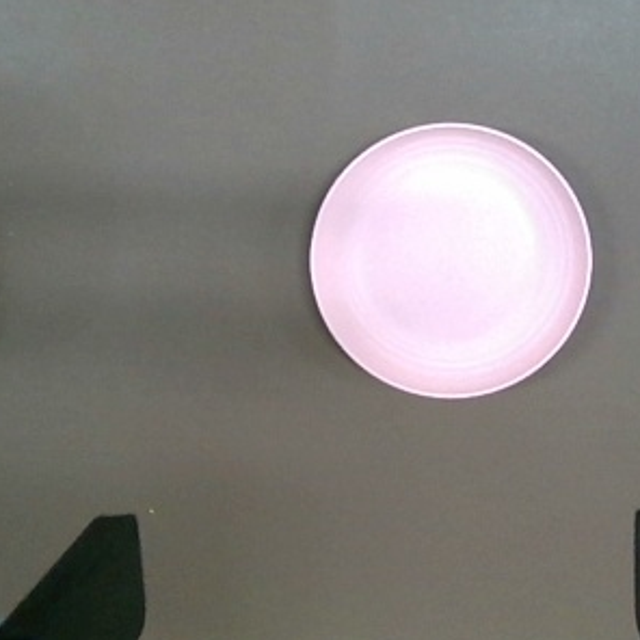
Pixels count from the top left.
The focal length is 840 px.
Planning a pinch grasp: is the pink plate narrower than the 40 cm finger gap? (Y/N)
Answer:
Y
